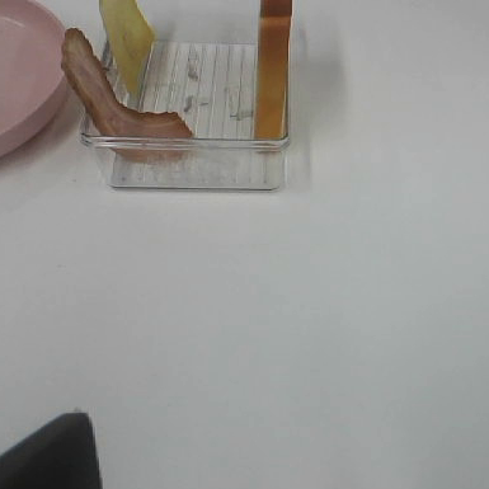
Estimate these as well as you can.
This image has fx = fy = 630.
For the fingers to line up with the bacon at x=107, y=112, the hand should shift 14 centimeters to the left.
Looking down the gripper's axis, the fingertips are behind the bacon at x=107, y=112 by 34 centimeters.
